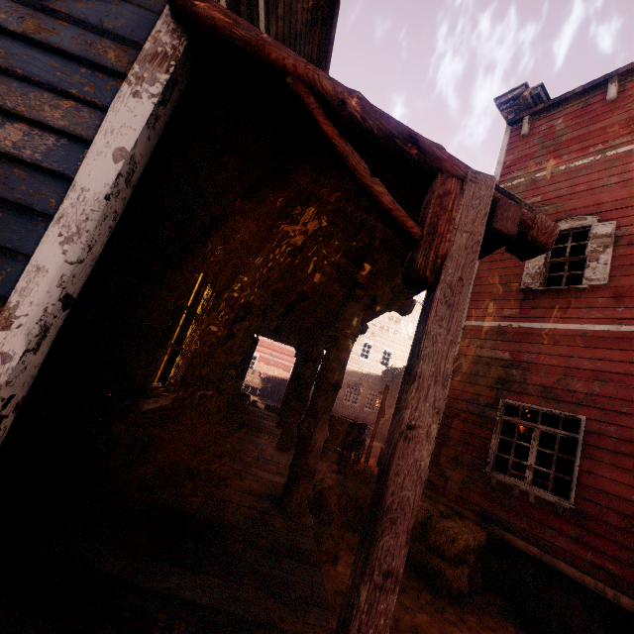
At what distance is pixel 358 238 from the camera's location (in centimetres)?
321

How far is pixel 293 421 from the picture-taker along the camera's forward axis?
6.18m

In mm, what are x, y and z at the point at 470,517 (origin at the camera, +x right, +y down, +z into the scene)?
(2982, 3908, 6176)

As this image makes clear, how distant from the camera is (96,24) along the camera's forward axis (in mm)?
1711

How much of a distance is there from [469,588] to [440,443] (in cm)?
260

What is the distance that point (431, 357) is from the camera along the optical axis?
145 centimetres

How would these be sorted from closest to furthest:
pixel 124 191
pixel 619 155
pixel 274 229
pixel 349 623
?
pixel 349 623, pixel 124 191, pixel 274 229, pixel 619 155

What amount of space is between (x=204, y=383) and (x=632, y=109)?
34.3 ft

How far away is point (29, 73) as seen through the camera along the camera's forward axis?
5.31ft

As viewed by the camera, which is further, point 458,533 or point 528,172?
point 528,172

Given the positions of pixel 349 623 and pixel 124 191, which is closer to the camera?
pixel 349 623

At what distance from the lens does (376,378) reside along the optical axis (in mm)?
27078

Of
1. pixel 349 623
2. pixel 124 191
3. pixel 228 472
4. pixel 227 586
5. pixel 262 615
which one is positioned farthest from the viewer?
pixel 228 472

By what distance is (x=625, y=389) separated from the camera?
5242 mm

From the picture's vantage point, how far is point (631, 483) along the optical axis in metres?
4.80

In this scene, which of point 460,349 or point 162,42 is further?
point 460,349

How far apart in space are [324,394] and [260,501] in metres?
1.32

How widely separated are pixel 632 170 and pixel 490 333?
4171mm

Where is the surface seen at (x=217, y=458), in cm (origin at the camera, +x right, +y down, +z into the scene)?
(-136, 193, 434)

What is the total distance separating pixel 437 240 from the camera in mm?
1571

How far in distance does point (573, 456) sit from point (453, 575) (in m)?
2.93

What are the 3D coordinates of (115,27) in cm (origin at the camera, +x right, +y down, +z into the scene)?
(-109, -157, 172)

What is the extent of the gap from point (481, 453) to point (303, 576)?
217 inches
